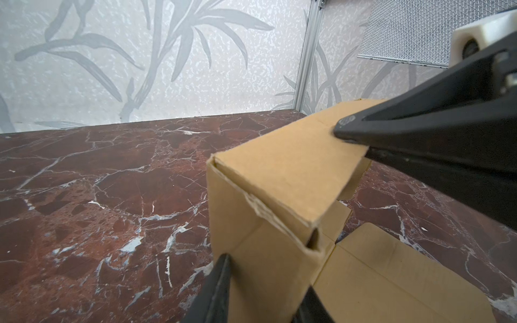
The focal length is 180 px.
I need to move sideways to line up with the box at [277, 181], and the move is 0.8 cm right.
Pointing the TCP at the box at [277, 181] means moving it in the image up.
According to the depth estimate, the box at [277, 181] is 6.9 cm from the camera.
